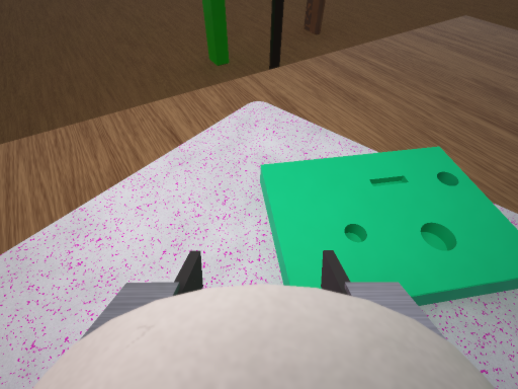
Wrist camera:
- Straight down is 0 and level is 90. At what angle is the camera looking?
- 41°
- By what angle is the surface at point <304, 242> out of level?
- 0°
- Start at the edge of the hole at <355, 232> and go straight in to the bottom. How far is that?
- 9 mm
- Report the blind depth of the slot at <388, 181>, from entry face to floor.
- 5 mm
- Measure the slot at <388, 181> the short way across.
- 6 mm
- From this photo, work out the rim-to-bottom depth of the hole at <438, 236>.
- 10 mm
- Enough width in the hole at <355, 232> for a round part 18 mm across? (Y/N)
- N
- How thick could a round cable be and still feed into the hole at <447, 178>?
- 14 mm
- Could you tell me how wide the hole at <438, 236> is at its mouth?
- 19 mm
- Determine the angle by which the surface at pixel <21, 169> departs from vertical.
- 90°
